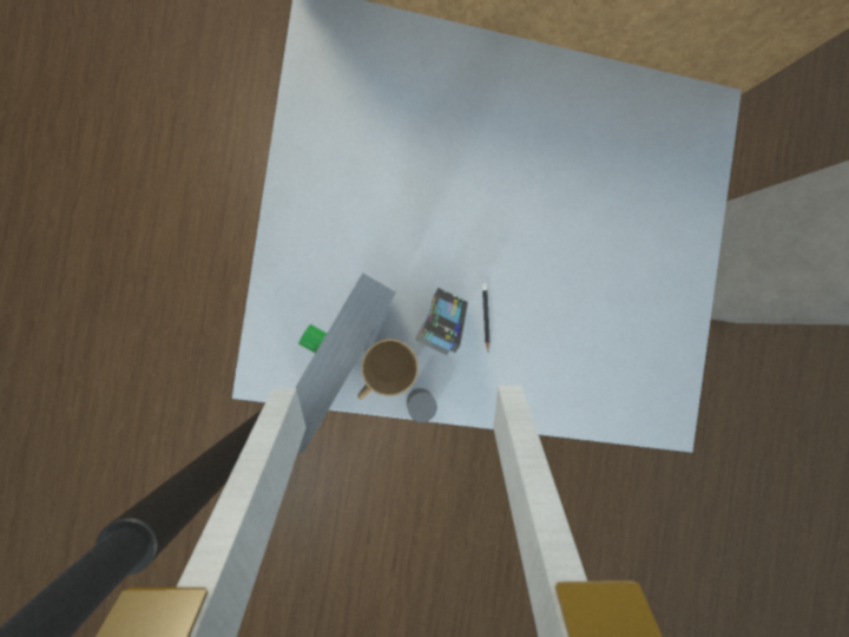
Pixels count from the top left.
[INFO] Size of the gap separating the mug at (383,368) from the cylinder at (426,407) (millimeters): 22 mm
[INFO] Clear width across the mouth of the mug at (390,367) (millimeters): 81 mm
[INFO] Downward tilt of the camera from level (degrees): 84 deg
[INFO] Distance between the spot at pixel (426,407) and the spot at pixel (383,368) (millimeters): 98 mm
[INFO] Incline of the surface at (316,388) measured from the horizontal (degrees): 0 deg
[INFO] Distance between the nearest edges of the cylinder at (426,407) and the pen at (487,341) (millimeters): 122 mm
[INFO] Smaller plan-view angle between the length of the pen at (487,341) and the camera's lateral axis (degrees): 87 deg
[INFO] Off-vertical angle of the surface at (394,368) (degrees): 90 deg
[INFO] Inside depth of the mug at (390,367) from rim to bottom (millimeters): 74 mm
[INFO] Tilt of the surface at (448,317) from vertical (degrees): 39 deg
